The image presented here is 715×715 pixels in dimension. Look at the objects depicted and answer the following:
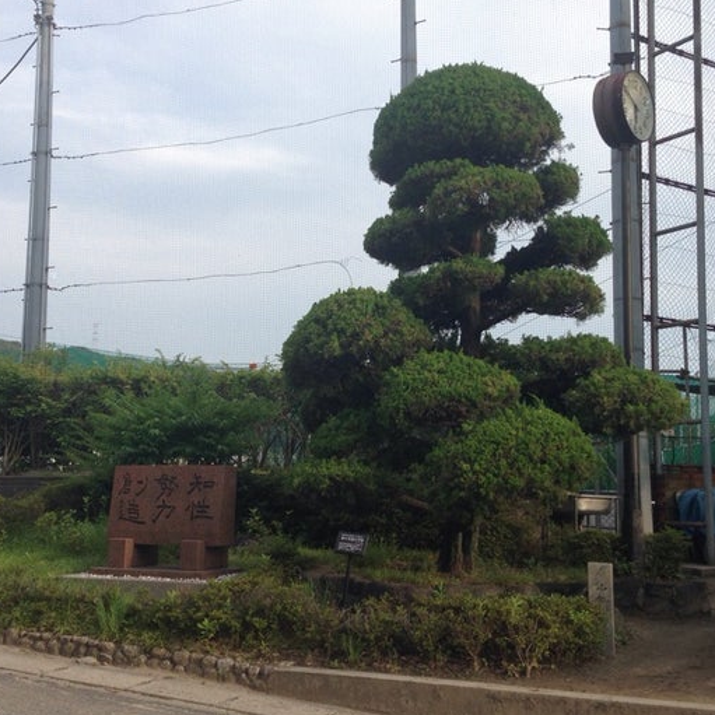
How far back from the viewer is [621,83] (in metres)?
10.4

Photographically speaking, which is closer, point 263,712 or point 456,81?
point 263,712

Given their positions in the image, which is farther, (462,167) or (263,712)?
(462,167)

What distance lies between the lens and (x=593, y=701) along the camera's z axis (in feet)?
21.8

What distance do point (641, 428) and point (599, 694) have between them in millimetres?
3121

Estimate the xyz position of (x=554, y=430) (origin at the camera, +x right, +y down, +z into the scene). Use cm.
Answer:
(172, 63, 880)

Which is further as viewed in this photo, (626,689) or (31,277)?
(31,277)

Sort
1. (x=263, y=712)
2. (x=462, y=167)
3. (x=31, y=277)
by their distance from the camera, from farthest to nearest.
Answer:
(x=31, y=277) → (x=462, y=167) → (x=263, y=712)

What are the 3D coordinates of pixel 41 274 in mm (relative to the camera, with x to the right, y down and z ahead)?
(-6521, -1703, 20720)

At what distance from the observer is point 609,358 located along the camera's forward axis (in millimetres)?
10016

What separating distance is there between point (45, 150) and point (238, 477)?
11.9 m

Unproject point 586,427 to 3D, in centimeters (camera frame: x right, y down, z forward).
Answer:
(222, 67, 974)

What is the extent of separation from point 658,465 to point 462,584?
503 centimetres

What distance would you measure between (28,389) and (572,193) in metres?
10.2

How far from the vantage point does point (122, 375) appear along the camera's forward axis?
16.8 metres

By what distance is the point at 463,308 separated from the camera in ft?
35.1

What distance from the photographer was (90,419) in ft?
48.3

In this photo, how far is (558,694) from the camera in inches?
268

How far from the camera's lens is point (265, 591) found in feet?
28.3

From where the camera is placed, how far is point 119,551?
426 inches

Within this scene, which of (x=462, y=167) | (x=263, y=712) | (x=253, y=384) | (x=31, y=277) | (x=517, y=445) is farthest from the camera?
(x=31, y=277)

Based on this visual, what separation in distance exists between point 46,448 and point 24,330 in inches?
165

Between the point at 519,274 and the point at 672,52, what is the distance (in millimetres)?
5882
